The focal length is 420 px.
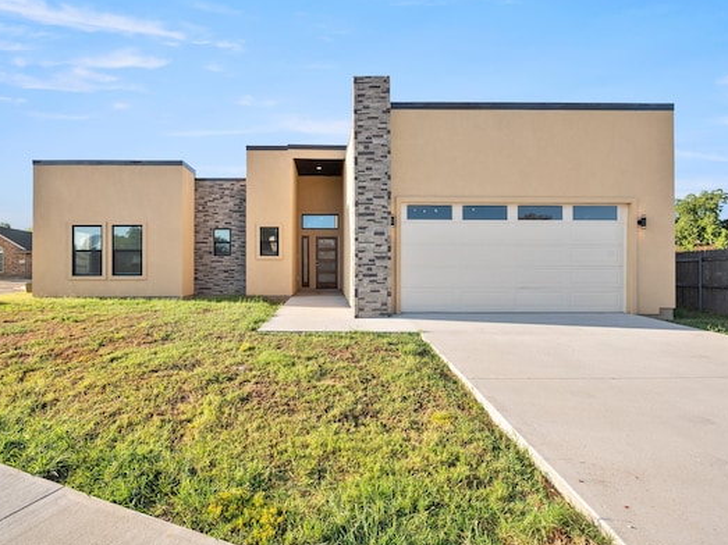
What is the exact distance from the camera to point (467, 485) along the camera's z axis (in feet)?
8.88

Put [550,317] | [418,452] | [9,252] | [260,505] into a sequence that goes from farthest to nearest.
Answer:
1. [9,252]
2. [550,317]
3. [418,452]
4. [260,505]

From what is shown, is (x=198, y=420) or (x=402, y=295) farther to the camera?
(x=402, y=295)

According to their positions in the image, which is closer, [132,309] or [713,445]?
[713,445]

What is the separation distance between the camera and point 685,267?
12144 millimetres

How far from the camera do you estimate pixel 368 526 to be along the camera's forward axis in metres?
2.23

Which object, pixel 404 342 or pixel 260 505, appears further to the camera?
pixel 404 342

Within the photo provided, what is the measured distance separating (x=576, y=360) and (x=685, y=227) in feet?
94.0

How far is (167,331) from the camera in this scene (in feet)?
23.2

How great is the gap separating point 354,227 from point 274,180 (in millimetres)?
5047

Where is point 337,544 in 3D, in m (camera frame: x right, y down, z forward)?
(-0.14, 1.39, 2.10)

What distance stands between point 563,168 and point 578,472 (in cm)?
863

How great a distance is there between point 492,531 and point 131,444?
273 cm

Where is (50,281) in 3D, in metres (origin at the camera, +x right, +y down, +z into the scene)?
(-9.95, 0.28, 12.54)

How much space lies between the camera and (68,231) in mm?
12605

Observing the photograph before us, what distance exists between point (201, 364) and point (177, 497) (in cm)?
281

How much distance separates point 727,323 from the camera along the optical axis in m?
9.32

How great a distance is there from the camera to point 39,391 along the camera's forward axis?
4.25 m

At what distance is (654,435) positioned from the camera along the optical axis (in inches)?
132

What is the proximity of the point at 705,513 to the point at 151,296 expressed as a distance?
1350 centimetres

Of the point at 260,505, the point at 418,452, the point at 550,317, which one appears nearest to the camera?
the point at 260,505

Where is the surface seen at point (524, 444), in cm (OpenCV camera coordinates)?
(118, 128, 319)

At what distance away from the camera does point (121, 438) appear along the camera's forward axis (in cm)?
333
